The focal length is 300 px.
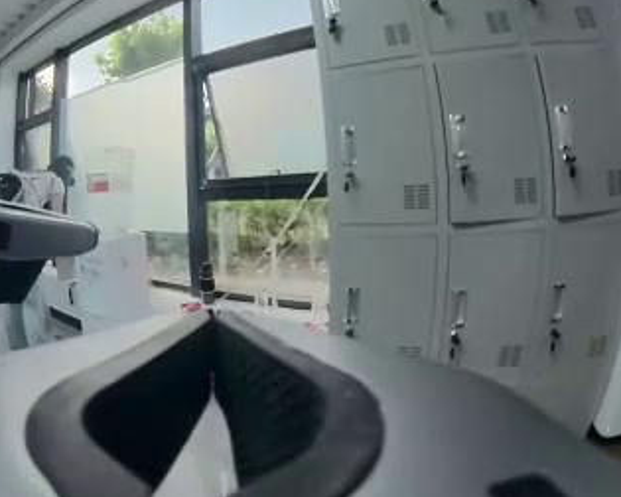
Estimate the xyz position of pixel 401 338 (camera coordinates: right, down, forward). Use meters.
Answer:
(0.261, 0.258, 0.905)

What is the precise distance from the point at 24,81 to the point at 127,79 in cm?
186.3

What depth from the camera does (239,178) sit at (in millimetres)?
1640

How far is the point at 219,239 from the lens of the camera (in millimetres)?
1843

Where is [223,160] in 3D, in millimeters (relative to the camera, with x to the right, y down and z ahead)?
(-518, -527, 1716)

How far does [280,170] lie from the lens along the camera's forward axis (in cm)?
165.0

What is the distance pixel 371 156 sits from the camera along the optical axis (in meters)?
0.81

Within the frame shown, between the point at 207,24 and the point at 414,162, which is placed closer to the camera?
the point at 414,162

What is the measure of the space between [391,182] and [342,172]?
0.14 meters

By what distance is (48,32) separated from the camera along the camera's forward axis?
143.9 cm

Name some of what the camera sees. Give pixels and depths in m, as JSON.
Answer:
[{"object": "lockers", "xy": [474, 150], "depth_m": 0.757}]

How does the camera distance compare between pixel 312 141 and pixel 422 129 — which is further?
pixel 312 141

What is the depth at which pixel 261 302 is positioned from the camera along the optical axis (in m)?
1.75

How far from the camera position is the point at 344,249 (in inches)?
34.82

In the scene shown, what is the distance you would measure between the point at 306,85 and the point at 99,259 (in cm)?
144.7

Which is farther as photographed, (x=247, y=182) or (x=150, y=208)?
(x=150, y=208)

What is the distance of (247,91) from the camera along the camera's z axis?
5.211 feet

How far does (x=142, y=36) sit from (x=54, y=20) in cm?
95.1
